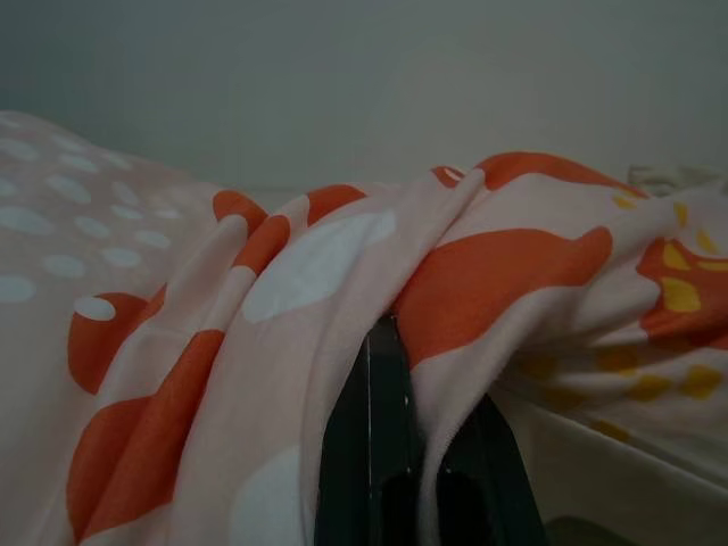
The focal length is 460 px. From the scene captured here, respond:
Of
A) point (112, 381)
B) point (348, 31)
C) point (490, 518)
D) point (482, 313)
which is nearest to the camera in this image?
point (490, 518)

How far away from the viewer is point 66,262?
141mm

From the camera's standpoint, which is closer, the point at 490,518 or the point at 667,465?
the point at 490,518

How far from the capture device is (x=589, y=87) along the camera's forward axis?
0.858 m

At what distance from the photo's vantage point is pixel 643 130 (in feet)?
2.868

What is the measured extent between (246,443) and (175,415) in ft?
0.087

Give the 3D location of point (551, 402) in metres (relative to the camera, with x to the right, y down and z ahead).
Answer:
(0.040, 0.029, 0.098)

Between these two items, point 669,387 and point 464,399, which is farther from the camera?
point 669,387

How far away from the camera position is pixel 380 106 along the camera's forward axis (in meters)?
0.880

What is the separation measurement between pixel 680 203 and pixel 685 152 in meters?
0.947

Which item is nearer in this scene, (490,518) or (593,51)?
(490,518)

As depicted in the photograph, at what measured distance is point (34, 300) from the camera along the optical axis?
12.4 centimetres

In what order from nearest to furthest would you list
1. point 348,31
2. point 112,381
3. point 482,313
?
point 482,313
point 112,381
point 348,31

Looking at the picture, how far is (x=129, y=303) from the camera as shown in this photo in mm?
136

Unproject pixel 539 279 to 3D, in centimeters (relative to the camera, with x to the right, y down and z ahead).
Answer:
(3.3, 0.2, 8.7)

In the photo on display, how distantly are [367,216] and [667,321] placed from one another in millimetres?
72

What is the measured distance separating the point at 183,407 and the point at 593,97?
3.160 feet

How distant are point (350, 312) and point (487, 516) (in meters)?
0.045

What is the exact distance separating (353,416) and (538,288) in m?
0.041

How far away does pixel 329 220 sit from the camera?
0.125 metres

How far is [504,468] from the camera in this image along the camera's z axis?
0.214 ft

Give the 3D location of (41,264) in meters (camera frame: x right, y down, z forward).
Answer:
(-0.097, -0.001, 0.136)

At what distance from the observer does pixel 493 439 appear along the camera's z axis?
0.068 metres
